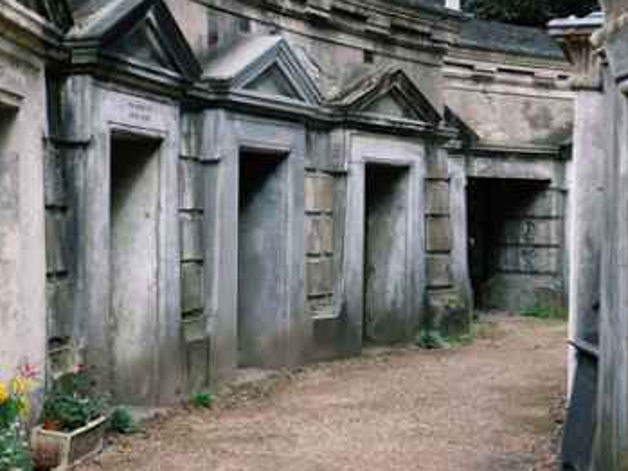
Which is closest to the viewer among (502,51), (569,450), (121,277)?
(569,450)

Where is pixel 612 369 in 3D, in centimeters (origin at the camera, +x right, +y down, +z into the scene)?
(155, 70, 604)

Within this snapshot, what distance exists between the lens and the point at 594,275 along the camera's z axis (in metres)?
7.51

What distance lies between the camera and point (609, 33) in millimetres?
6174

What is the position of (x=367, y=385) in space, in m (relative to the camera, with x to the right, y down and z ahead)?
(0.51, 1.43, 11.05)

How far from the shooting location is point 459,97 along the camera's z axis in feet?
54.1

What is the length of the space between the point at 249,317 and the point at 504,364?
3.00 meters

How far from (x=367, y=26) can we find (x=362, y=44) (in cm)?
22

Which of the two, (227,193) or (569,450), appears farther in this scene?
(227,193)

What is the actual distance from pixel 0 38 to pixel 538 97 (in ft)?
39.1

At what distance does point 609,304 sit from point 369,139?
23.7ft

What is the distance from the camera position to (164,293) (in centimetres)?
931

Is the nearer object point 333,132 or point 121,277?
point 121,277

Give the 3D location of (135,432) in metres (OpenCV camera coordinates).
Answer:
(-1.28, 1.42, 8.35)

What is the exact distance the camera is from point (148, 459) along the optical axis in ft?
25.1

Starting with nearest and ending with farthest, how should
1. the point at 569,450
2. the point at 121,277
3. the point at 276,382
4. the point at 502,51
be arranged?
the point at 569,450
the point at 121,277
the point at 276,382
the point at 502,51

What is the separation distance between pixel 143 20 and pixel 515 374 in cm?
558

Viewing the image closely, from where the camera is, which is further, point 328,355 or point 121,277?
point 328,355

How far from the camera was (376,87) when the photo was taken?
1300 cm

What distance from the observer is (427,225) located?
14.6 m

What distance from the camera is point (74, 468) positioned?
7.19 metres

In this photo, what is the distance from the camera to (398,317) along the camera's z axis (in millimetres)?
13969

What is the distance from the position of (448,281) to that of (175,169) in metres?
6.24
